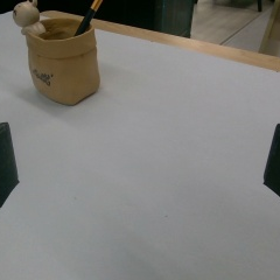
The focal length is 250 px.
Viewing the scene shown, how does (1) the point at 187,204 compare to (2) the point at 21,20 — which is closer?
(1) the point at 187,204

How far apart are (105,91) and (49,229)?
0.189m

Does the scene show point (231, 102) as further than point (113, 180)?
Yes

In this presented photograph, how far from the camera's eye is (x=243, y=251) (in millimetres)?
165

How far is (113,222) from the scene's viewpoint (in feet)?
0.591

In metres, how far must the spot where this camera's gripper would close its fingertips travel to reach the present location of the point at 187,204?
0.095

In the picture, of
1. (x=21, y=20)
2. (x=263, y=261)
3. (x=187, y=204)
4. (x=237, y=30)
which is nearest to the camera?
(x=263, y=261)

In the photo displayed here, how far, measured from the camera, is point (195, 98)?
0.303m

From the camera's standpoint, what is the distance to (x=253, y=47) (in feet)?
7.123

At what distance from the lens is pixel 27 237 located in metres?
0.171

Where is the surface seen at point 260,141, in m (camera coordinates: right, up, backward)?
(0.113, -0.002, -0.244)

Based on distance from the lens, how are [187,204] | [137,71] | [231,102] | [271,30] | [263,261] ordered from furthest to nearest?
[271,30] > [137,71] > [231,102] > [187,204] > [263,261]

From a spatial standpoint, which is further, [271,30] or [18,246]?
[271,30]

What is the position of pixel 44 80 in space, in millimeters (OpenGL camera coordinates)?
(-106, 67, -275)

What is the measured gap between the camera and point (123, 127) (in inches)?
10.30

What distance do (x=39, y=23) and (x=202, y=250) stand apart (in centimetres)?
26.0

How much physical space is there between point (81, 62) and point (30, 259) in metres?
0.191

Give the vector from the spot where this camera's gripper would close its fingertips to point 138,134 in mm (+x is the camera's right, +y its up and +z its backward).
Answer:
(-5, 12, -141)

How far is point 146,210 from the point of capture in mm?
188

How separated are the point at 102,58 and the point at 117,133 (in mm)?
183

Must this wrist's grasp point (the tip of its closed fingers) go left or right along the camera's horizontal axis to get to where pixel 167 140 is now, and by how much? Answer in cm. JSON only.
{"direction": "right", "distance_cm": 2.3}

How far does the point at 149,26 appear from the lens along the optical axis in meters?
1.579

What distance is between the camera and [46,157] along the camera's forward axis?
0.228m

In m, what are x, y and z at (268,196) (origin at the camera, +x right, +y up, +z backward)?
(0.097, -0.043, -0.197)

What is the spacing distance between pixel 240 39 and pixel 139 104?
239.2 centimetres

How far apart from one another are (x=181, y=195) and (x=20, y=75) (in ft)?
0.937

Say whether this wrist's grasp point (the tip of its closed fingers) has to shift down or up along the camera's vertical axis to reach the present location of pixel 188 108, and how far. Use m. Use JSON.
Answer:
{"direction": "up", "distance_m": 0.042}
